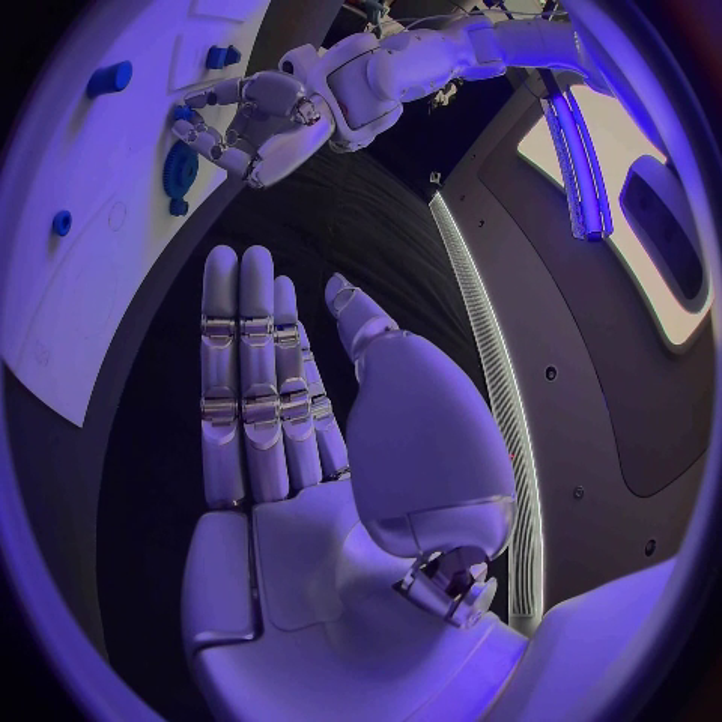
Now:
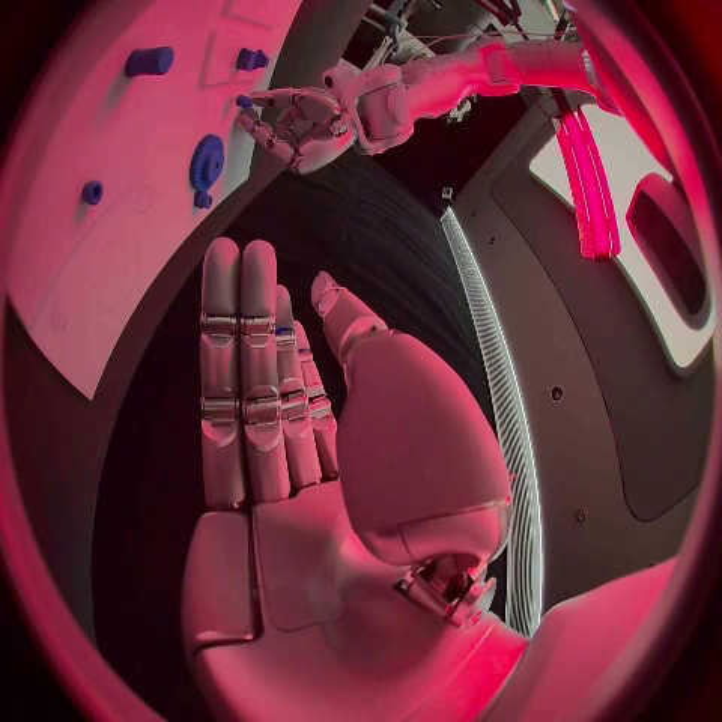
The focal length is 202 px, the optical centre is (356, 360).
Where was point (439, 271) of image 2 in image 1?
[430, 256]
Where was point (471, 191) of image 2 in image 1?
[459, 175]
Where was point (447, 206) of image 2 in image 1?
[435, 191]
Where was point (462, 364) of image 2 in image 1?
[455, 349]
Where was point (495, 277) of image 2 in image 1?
[486, 260]
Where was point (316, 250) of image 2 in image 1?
[303, 244]
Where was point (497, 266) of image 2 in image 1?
[487, 249]
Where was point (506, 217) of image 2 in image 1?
[495, 199]
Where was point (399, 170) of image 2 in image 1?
[385, 157]
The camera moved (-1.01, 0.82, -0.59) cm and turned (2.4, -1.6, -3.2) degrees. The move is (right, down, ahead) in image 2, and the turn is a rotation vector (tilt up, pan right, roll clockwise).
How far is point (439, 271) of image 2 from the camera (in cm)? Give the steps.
Match in image 1: (430, 256)
Lens distortion: too large to triangulate
Estimated depth ≈ 182.0 cm
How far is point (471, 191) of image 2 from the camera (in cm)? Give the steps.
Match in image 1: (459, 175)
Lens distortion: too large to triangulate
Estimated depth ≈ 213.5 cm
